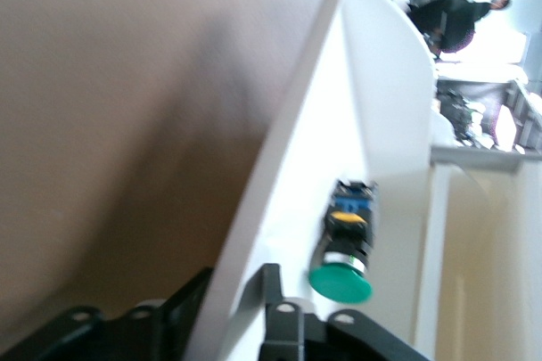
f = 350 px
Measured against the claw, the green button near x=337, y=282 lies right.
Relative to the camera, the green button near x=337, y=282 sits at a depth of 21.1 cm.
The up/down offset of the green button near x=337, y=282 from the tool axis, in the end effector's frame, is 2.1 cm down.
